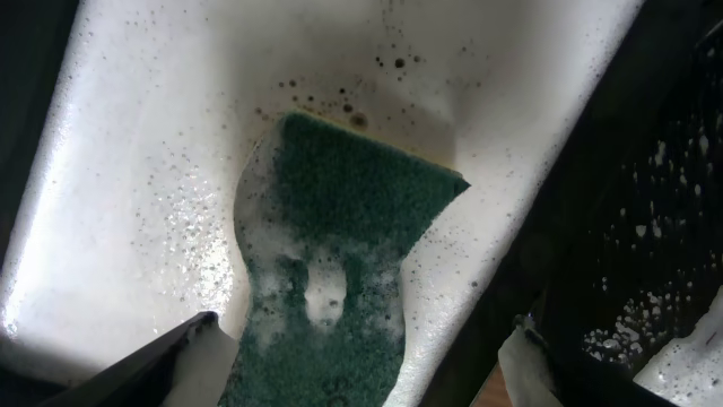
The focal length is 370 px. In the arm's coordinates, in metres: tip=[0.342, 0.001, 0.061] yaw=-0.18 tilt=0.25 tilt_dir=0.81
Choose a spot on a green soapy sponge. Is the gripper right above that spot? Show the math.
Green soapy sponge: at (338, 226)
Where the gripper would land: (346, 272)
Gap right in the picture ≈ -0.003 m
Gap up in the picture ≈ 0.018 m
Picture right, in the arm's axes = (cos(yaw), sin(yaw)) = (cos(-0.18), sin(-0.18)) = (0.984, -0.179)
Picture up, in the arm's axes = (-sin(yaw), cos(yaw)) = (0.179, 0.984)
Move = gap right × picture right + gap up × picture up = -0.003 × (0.984, -0.179) + 0.018 × (0.179, 0.984) = (0.000, 0.018) m
Target = tip + move = (0.342, 0.001) + (0.000, 0.018) = (0.342, 0.019) m
Distance to move = √(0.000² + 0.018²) = 0.018 m
Lined up (within 0.02 m)? 0.018 < 0.02, so yes
